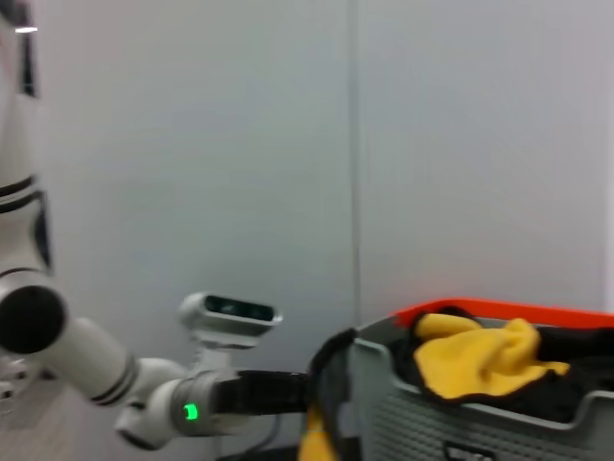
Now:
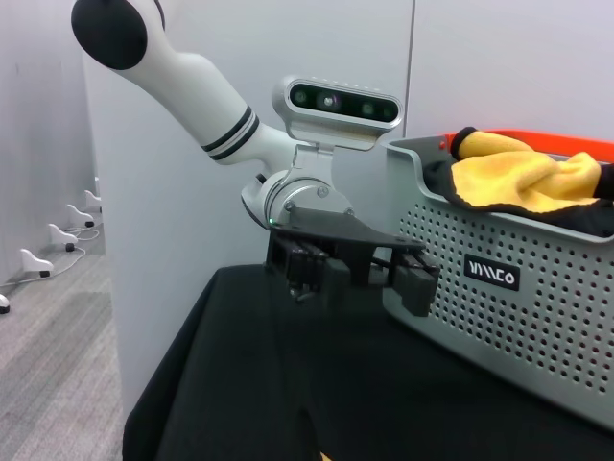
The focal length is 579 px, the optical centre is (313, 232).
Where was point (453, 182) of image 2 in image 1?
[423, 373]
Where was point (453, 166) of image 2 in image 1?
[418, 353]
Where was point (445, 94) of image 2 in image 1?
[390, 273]
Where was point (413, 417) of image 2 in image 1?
out of view
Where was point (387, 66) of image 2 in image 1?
[337, 255]
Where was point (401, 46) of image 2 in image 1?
[347, 238]
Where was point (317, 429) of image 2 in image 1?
out of view
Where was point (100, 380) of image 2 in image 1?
out of view
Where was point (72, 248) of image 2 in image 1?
out of view
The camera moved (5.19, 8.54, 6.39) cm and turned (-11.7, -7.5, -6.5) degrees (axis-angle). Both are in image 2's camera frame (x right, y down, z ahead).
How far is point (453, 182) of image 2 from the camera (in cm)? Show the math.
Same point in image 1: (423, 373)
Lens distortion: small
With the camera's turn undone = (423, 373) rotated by (11.7, 7.5, 6.5) degrees = (489, 270)
Parallax in y = 270 - 182 = 88 px
Pixels from centre = 270 - 232 = 38 px
Depth = (focal length · move down - pixels from centre · move ahead) / parallax = (579 · 8.54 - 38 · 6.39) / 88 = (4944.66 - 242.82) / 88 = 4701.84 / 88 = 53.4 cm
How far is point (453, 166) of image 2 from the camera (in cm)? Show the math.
Same point in image 1: (418, 353)
Lens distortion: small
With the camera's turn undone = (418, 353) rotated by (11.7, 7.5, 6.5) degrees = (487, 250)
Parallax in y = 250 - 166 = 84 px
Pixels from centre = 250 - 232 = 18 px
Depth = (focal length · move down - pixels from centre · move ahead) / parallax = (579 · 8.54 - 18 · 6.39) / 84 = (4944.66 - 115.02) / 84 = 4829.64 / 84 = 57.5 cm
